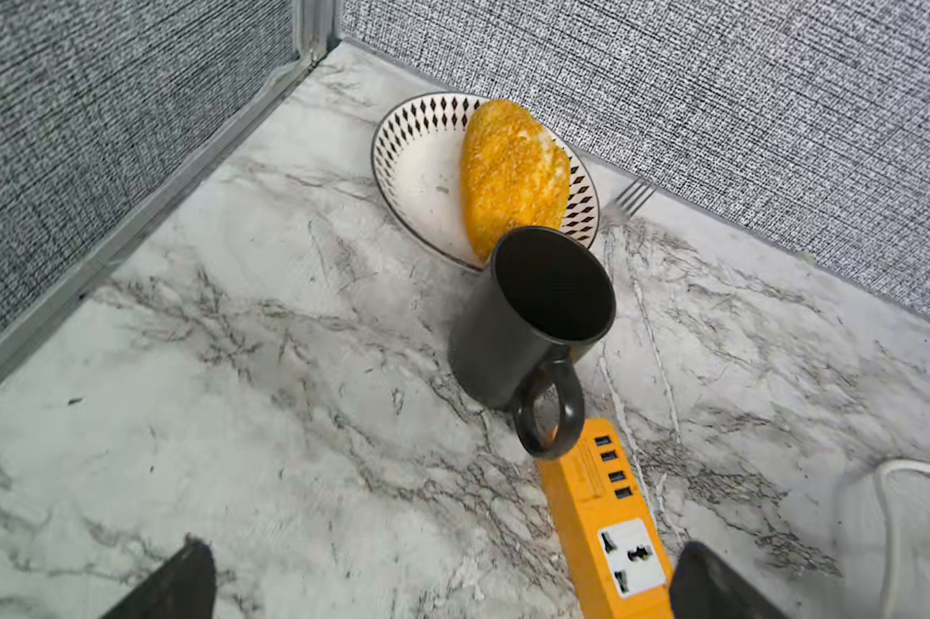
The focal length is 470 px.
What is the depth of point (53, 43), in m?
0.281
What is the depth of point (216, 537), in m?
0.238
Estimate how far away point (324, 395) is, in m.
0.289
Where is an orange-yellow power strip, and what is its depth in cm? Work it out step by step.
Position in the image: (621, 569)
Edge pixels: (573, 584), (665, 555)
Size in pixels = sqrt((665 - 573)^2 + (584 - 555)^2) = 96 px
Physical size ≈ 5.4 cm
Distance from the camera = focal length * physical size / size in pixels = 470 * 5.4 / 96 = 26.4 cm
